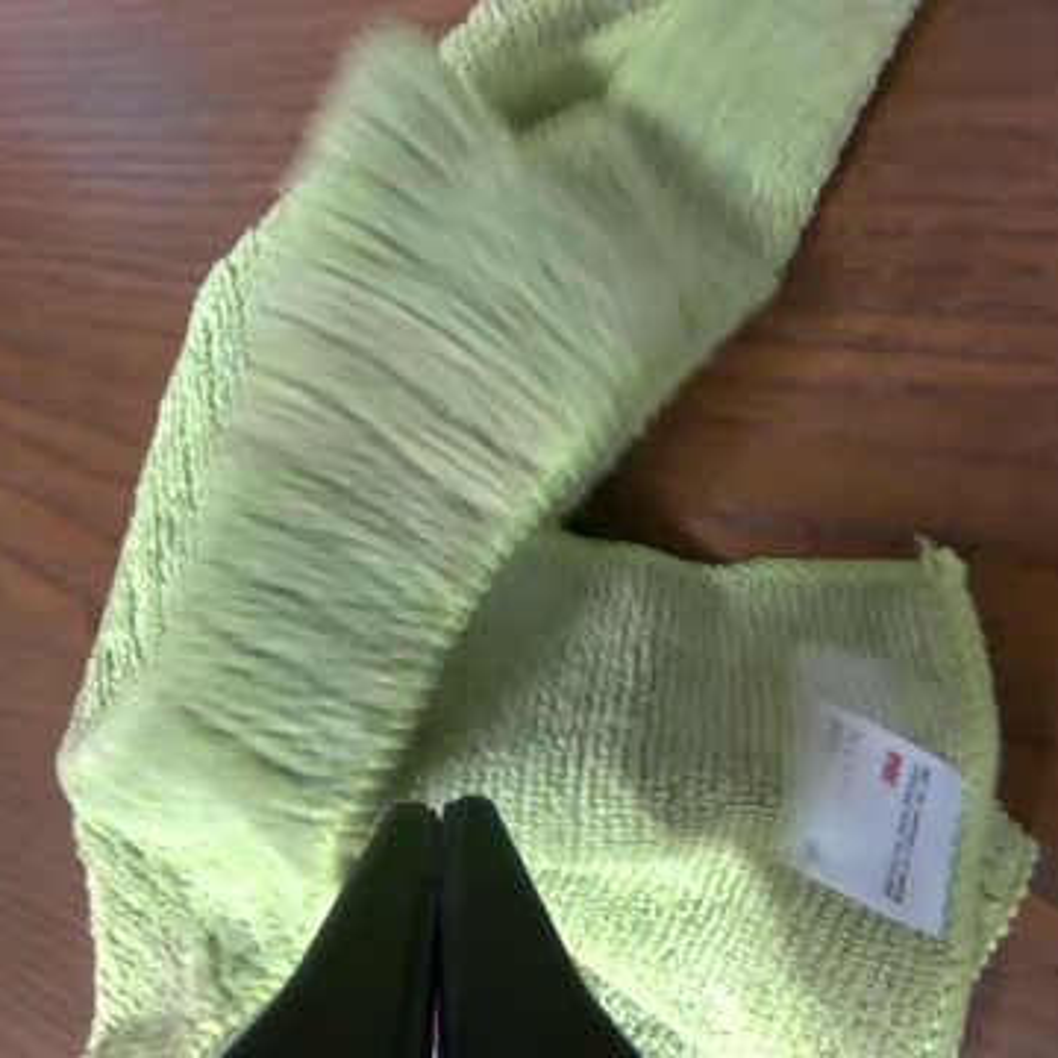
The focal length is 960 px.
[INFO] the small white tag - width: 0.020 m
